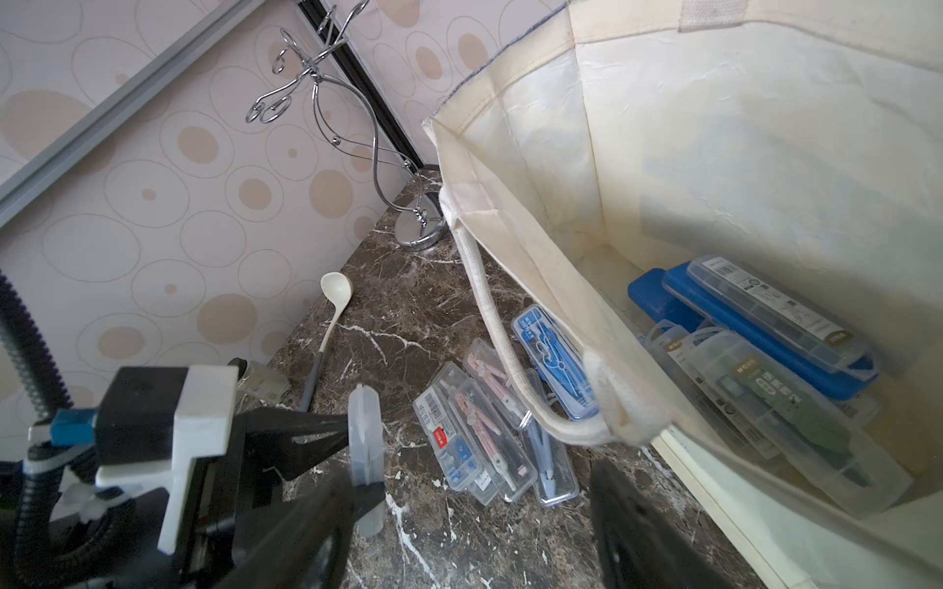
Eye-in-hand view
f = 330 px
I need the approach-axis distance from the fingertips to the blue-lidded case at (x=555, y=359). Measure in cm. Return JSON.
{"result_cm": 27.7}

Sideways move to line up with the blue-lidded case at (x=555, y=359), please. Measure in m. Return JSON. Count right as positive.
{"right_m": 0.105}

